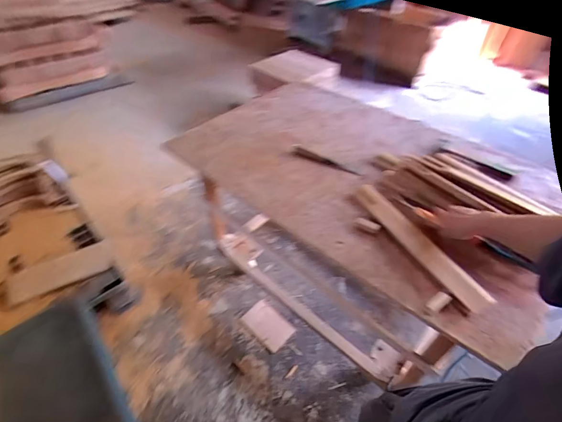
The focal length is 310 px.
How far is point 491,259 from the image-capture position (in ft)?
2.528

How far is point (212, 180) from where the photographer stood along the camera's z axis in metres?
1.064

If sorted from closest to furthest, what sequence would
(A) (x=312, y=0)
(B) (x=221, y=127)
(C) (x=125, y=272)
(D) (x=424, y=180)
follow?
1. (D) (x=424, y=180)
2. (B) (x=221, y=127)
3. (C) (x=125, y=272)
4. (A) (x=312, y=0)

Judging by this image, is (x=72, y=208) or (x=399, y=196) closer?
(x=399, y=196)

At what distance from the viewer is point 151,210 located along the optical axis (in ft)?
6.437

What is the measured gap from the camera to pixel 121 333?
4.516 ft

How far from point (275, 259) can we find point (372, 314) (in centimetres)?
56.2

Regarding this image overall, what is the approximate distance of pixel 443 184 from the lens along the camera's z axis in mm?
873

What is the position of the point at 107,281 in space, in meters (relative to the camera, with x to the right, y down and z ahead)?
(-0.793, 0.323, 1.419)

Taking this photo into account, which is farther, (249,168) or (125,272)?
(125,272)

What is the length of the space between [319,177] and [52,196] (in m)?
1.653

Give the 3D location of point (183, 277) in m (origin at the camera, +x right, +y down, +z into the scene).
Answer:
(-0.521, 0.355, 1.660)

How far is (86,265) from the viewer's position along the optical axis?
1.591 metres

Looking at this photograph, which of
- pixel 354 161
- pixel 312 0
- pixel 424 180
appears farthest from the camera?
pixel 312 0

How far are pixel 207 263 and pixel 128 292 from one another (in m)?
0.407

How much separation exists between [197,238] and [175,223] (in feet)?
0.970

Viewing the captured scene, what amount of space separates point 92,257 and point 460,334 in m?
1.675

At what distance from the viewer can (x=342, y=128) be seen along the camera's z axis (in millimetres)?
1221

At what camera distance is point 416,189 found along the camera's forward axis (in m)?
0.914

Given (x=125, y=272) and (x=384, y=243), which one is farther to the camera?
(x=125, y=272)

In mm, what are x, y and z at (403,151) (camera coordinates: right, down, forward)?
(449, -217, 1140)

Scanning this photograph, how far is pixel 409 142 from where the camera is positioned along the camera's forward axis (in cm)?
118.0

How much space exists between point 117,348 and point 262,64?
2258 millimetres
